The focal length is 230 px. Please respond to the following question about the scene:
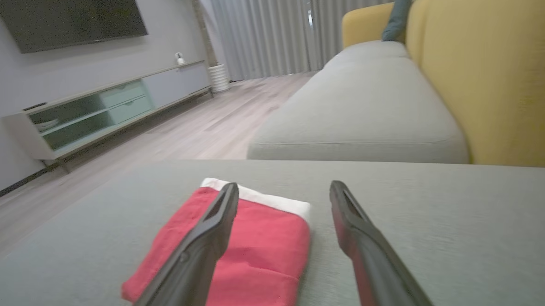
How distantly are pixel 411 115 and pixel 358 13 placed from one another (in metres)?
2.43

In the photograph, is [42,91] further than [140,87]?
No

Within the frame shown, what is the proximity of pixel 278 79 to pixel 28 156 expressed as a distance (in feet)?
9.88

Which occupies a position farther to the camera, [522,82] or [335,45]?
[335,45]

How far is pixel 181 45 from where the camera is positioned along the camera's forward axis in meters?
3.21

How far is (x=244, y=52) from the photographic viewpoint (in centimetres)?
411.1

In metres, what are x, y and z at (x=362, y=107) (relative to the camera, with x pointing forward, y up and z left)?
(0.660, 0.133, -0.261)

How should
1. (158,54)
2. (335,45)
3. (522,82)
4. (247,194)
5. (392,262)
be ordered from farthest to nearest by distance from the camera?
(335,45)
(158,54)
(522,82)
(247,194)
(392,262)

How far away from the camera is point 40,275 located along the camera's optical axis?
30.4cm

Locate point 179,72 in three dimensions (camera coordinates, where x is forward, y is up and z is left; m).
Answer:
(2.801, 0.952, 1.092)

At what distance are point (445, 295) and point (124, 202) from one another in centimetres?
49.9

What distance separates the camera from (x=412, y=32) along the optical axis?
5.193 feet

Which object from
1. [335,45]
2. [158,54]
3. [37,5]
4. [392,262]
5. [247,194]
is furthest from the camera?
[335,45]

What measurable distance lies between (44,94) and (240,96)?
1.87 meters

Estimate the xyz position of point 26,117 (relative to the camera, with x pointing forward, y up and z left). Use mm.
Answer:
(1588, 250, 1718)

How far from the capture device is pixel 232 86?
3936 mm

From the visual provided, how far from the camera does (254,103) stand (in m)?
2.56

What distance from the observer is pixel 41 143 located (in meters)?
1.68

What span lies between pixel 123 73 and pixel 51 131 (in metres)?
1.00

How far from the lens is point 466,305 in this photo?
0.16 meters

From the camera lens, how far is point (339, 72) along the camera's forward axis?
1209mm

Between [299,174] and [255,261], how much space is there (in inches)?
8.59

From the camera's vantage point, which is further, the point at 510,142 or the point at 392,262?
the point at 510,142
